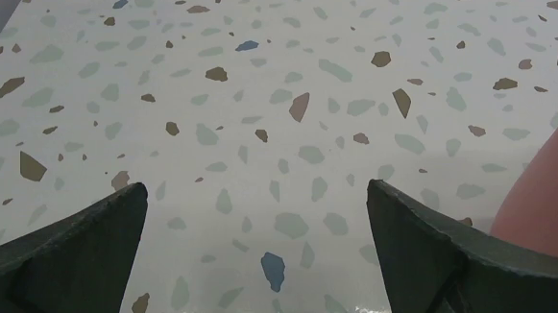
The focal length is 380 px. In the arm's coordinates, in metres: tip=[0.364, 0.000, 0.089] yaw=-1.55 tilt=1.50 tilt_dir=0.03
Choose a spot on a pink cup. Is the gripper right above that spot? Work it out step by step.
Pink cup: pixel (538, 216)
Spot straight below the gripper: (275, 256)
Gap right in the picture ≈ 0.103 m
Gap up in the picture ≈ -0.014 m (measured in the arm's xy plane; from this camera angle, the point appears above the landing spot)
Picture right, in the arm's axes = (cos(yaw), sin(yaw)) = (cos(-1.55), sin(-1.55)) = (0.021, -1.000)
Picture up, in the arm's axes = (-sin(yaw), cos(yaw)) = (1.000, 0.021)
Move = gap right × picture right + gap up × picture up = 0.103 × (0.021, -1.000) + (-0.014) × (1.000, 0.021) = (-0.012, -0.103) m
Goal = tip + move = (0.364, 0.000) + (-0.012, -0.103) = (0.352, -0.103) m
Distance to move = √((-0.012)² + (-0.103)²) = 0.104 m
Lined up (within 0.02 m)? 0.104 ≥ 0.02, so no
